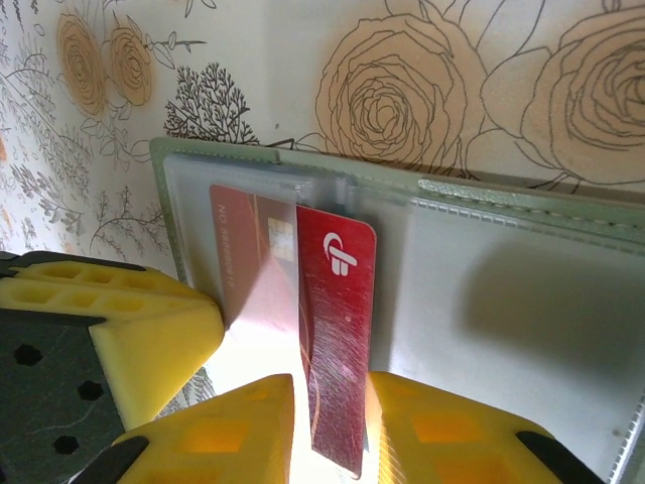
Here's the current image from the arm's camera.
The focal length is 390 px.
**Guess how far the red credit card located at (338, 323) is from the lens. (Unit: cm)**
10.0 centimetres

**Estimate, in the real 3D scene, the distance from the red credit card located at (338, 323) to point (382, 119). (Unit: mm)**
50 millimetres

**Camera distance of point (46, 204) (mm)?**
255 millimetres

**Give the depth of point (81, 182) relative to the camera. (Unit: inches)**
8.1 inches

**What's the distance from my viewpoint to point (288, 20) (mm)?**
92 millimetres

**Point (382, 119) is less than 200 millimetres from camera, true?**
yes

